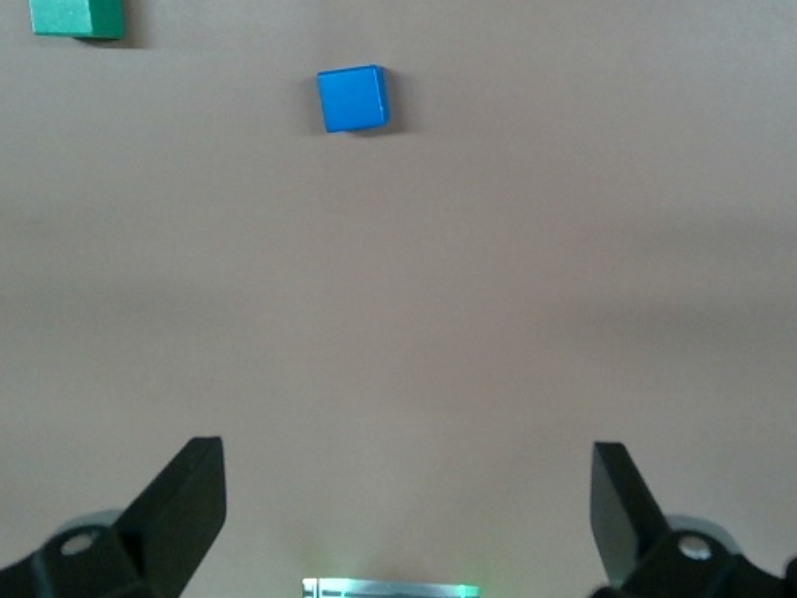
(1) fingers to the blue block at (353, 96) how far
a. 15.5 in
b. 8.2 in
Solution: a
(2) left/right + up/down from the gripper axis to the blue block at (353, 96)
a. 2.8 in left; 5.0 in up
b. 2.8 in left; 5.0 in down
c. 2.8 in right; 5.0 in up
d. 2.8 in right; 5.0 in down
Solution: a
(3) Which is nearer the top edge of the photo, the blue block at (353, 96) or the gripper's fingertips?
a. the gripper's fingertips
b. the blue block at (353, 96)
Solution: b
